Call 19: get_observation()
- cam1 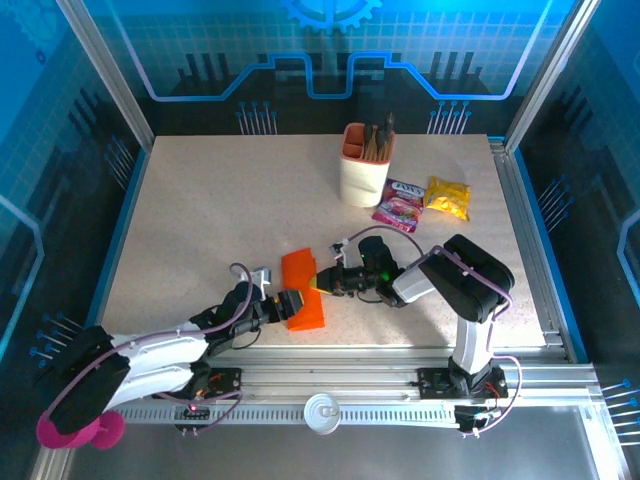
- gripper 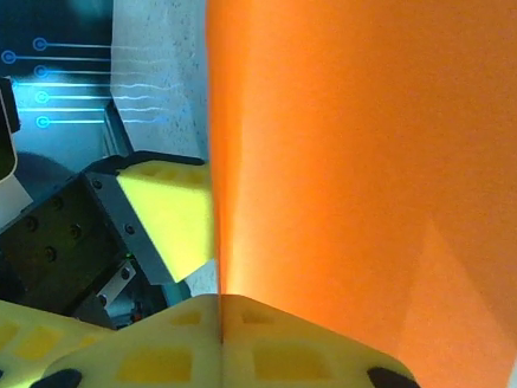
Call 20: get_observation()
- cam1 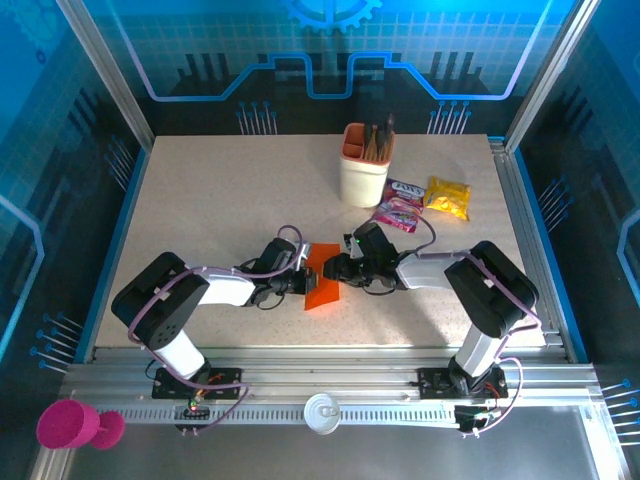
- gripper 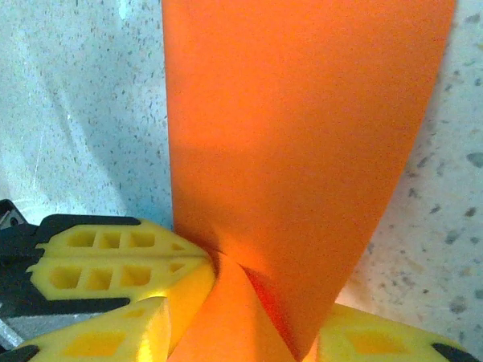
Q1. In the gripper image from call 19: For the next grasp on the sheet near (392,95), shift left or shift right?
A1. right

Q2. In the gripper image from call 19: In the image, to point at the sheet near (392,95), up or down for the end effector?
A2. up

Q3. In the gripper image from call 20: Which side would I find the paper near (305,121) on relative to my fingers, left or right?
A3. right

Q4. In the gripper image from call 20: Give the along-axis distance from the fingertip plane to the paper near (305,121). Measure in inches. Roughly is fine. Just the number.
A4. 1

